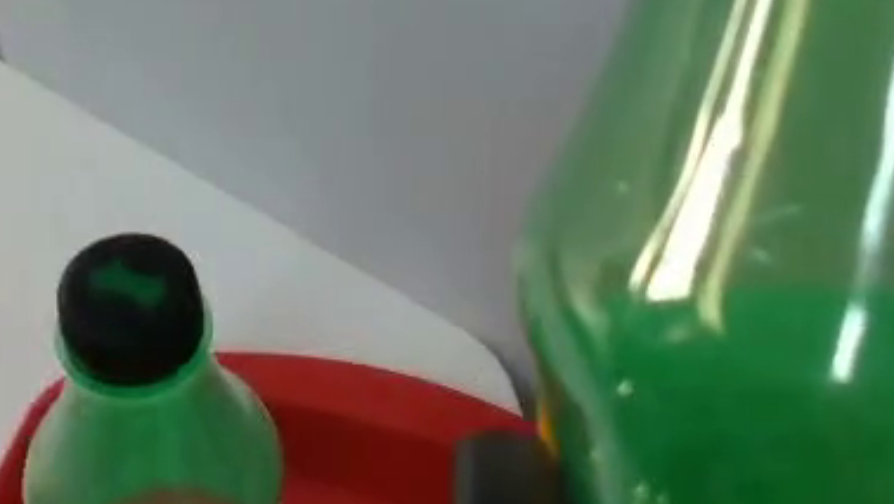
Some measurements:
As a diptych made by cutting this image in two, which panel shows the dark cap @ (x=131, y=289), left or right?
left
Sweeping your gaze down the frame from its upper edge, which would you notice first, the bottle @ (x=150, y=476) or the dark cap @ (x=131, y=289)?
the dark cap
